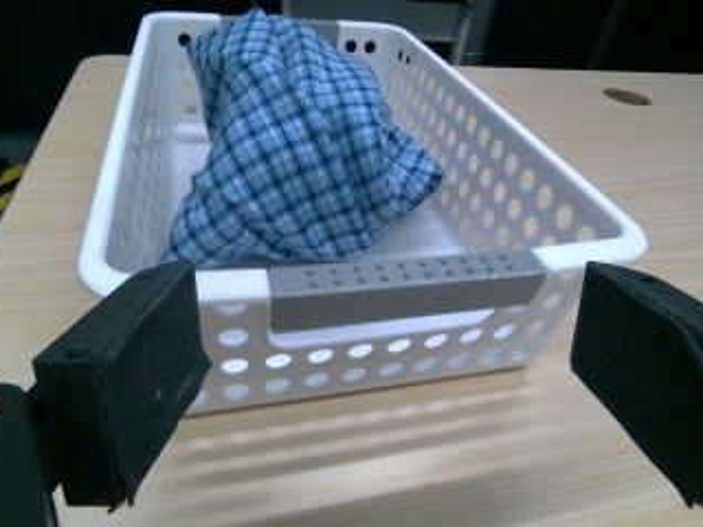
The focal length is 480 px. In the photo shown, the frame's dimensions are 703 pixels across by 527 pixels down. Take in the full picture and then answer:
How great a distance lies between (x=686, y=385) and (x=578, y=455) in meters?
0.124

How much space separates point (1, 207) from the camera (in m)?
1.237

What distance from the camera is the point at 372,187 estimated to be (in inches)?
7.41

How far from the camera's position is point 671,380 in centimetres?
7.3

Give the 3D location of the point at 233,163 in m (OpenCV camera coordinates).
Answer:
(-0.045, -0.038, 0.183)

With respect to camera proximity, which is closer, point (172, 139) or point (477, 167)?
point (477, 167)

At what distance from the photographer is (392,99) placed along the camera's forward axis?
0.346m

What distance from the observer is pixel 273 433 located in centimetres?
16.8

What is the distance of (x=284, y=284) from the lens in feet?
0.396

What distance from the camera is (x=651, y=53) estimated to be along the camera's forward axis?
1.278m

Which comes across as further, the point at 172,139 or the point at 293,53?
the point at 172,139

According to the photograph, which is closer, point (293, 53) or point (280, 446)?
point (280, 446)

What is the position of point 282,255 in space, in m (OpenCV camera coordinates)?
(-0.031, -0.003, 0.213)

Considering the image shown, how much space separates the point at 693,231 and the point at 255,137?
293 mm

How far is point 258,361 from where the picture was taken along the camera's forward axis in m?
0.153

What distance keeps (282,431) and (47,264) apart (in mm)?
142

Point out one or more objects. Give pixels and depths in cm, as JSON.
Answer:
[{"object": "basket", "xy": [592, 218], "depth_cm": 17.4}, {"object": "cloth", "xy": [302, 143], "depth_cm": 18.4}]

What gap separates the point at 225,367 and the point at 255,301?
0.162ft
